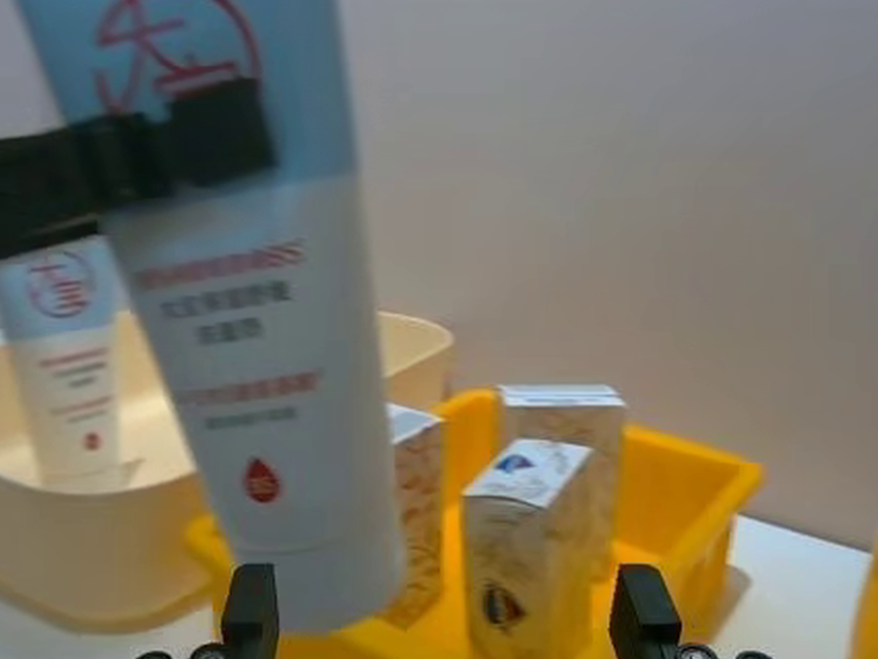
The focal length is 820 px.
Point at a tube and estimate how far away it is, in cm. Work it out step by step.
Position in the image: (52, 294)
Opposite edges: (16, 385), (112, 361)
Apparent size = sqrt((112 - 16)^2 + (385 - 361)^2) = 99 px
Actual size ≈ 5.4 cm
Distance = focal length * actual size / apparent size = 820 * 5.4 / 99 = 44.7 cm
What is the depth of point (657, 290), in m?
0.512
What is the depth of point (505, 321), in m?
0.586
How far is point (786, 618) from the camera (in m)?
0.416
